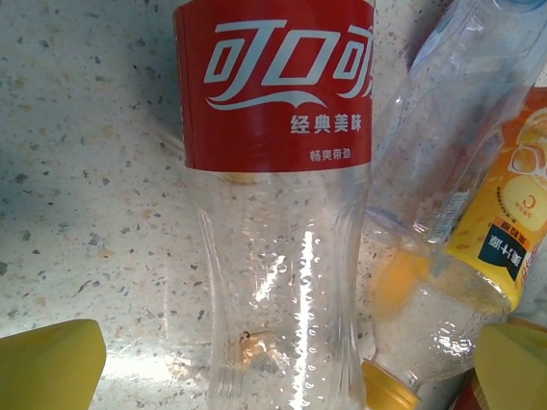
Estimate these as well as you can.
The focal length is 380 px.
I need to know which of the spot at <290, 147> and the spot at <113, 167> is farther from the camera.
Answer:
the spot at <113, 167>
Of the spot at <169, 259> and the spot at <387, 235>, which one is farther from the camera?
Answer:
the spot at <387, 235>
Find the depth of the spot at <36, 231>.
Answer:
121mm
